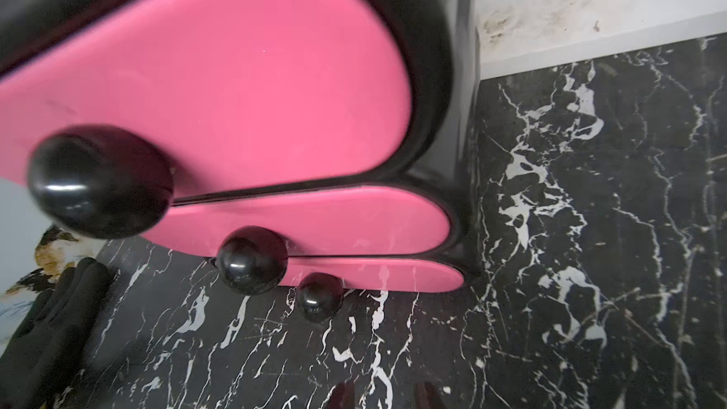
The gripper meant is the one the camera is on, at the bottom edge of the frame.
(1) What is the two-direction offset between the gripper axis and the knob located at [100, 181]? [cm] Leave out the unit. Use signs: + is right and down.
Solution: [-7.4, -6.8]
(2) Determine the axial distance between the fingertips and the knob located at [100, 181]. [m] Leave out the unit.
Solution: 0.007
